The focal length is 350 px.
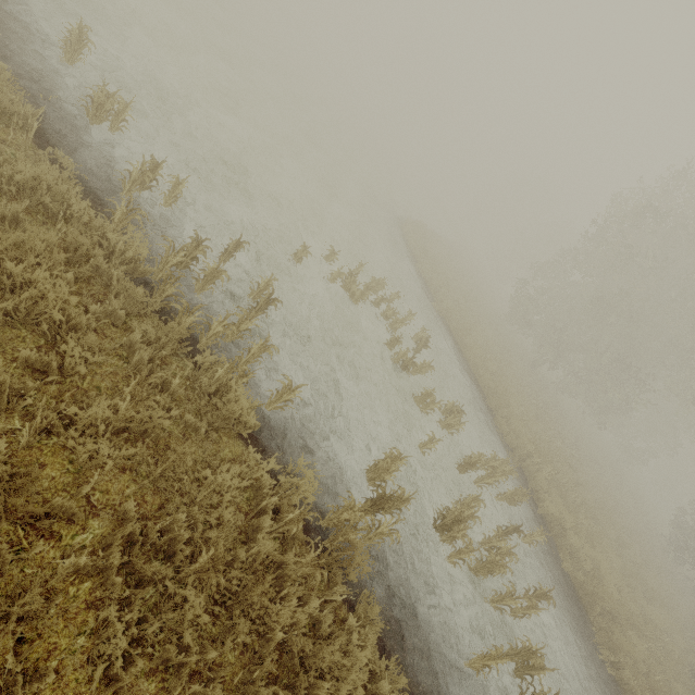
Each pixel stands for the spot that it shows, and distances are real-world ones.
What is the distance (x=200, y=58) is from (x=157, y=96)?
697 centimetres

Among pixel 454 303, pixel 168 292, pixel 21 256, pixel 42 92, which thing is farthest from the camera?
pixel 454 303

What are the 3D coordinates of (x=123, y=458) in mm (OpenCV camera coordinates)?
(-2229, 1105, 3476)

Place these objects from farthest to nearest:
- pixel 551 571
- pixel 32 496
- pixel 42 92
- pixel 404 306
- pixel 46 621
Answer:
pixel 404 306
pixel 551 571
pixel 42 92
pixel 32 496
pixel 46 621

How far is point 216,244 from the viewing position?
7.04 meters

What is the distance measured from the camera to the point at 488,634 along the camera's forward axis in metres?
6.33

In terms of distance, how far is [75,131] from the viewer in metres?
5.70

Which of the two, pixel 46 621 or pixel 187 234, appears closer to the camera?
pixel 46 621

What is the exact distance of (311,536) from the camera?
4.59 meters

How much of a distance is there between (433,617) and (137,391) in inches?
219

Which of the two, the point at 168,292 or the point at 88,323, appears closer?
the point at 88,323

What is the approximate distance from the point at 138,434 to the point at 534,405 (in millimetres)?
19007

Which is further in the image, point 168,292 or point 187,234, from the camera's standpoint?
point 187,234

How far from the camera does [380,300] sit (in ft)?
36.3

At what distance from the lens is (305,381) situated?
6.57 meters

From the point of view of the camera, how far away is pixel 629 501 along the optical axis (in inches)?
968

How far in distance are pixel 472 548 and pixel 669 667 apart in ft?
34.0

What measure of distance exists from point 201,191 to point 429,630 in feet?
30.6

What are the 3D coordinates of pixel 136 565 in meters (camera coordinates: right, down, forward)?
(-1.76, 1.82, 2.92)

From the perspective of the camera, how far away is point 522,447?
1311cm

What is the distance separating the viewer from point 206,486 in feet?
11.6

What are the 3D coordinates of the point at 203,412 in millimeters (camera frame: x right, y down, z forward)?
(-1750, 797, 4260)
